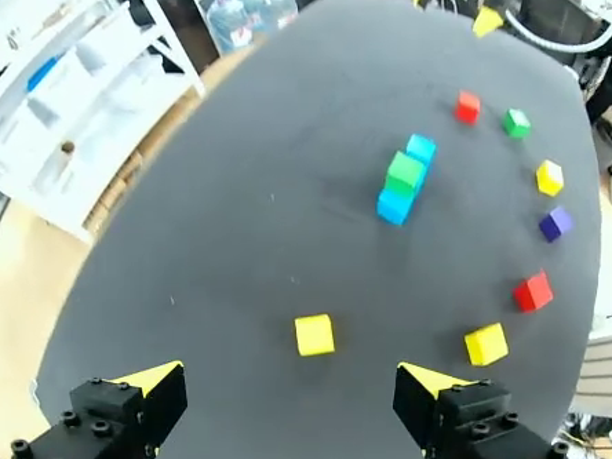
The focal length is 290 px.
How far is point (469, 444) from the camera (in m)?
0.05
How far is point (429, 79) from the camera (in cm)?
36.5
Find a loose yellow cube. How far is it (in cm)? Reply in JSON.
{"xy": [316, 332], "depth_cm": 25.3}
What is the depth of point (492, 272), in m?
0.26
